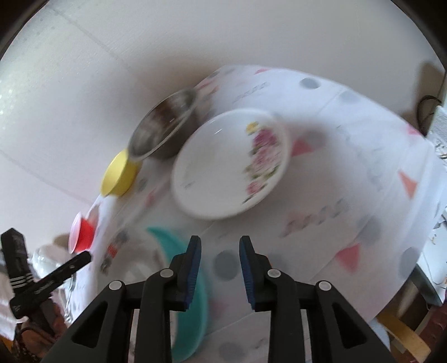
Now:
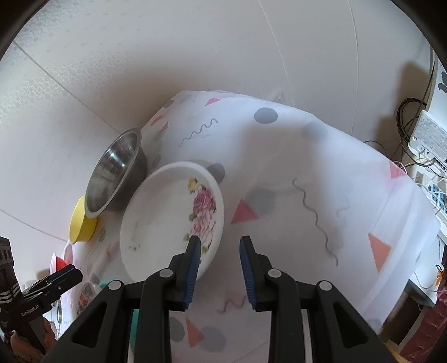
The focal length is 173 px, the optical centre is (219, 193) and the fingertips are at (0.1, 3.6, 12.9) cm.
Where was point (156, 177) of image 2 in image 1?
[215, 122]
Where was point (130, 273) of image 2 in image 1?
[183, 205]
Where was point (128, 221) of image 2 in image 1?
[182, 161]
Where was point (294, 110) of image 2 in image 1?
[333, 82]
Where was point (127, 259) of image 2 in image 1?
[180, 193]
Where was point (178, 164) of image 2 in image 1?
[239, 110]
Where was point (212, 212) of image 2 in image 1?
[273, 147]
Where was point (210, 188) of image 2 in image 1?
[273, 126]
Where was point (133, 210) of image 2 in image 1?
[188, 150]
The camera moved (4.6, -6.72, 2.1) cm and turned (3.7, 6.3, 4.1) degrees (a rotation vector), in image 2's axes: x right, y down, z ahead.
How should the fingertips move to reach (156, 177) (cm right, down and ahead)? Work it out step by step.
Same point in image 1: (215, 122)
Lens distortion: too large to triangulate
Estimated depth ≈ 22.5 cm
Right of the camera ≈ -8.5 cm
Down from the camera ≈ -2.3 cm
From the fingertips = (right, down, depth) - fingertips = (-8.5, -2.3, 22.5) - (0.1, 3.6, 12.9) = (-8.6, -5.9, 9.6) cm
Between the fingers? no
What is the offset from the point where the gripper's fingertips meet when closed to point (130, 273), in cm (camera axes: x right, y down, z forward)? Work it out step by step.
Same point in image 1: (183, 205)
Lens distortion: too large to triangulate
Estimated depth ≈ 17.2 cm
Right of the camera ≈ -10.8 cm
Down from the camera ≈ 9.6 cm
From the fingertips = (right, down, depth) - fingertips = (-10.8, 9.6, 17.2) - (0.1, 3.6, 12.9) = (-10.9, 6.0, 4.3) cm
Between the fingers? no
